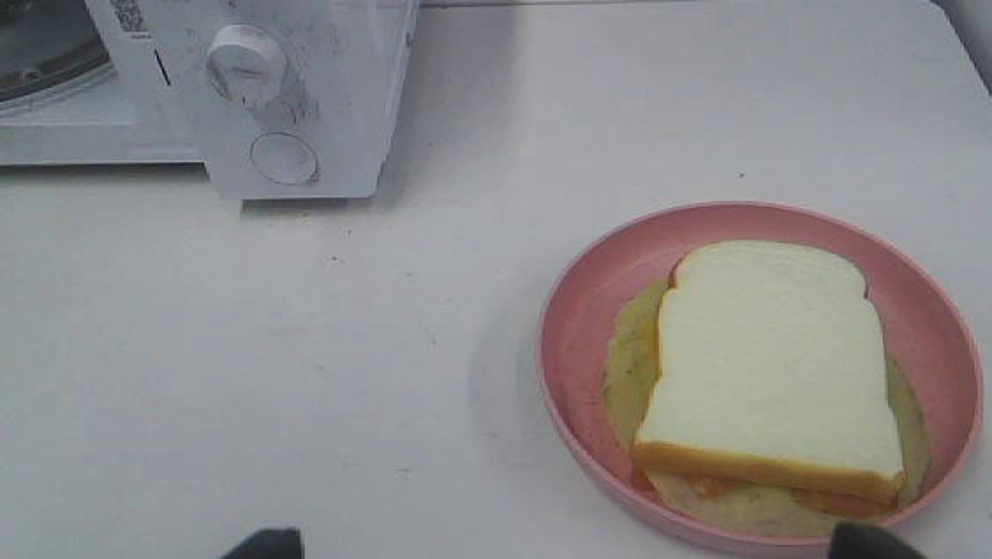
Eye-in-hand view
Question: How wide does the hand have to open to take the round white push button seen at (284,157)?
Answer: 3.7 cm

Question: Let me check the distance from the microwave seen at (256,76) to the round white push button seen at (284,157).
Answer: 6.4 cm

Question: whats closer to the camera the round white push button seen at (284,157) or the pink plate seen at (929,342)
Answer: The pink plate

